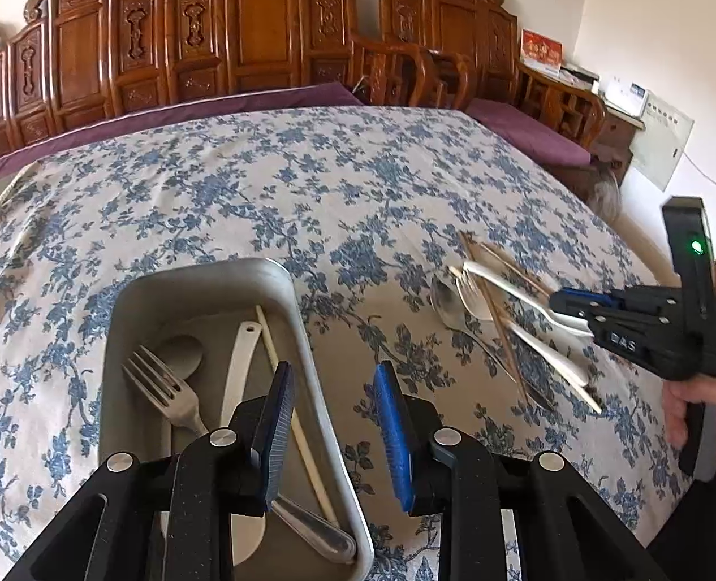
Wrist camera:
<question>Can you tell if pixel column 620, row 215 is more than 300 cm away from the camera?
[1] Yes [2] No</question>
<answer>[2]</answer>
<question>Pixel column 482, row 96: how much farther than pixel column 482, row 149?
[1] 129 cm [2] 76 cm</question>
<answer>[2]</answer>
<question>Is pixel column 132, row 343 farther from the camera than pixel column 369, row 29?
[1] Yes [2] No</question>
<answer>[2]</answer>
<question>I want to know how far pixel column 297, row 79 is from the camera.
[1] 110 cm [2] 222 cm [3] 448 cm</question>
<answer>[1]</answer>
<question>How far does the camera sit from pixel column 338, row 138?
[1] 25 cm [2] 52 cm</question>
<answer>[2]</answer>
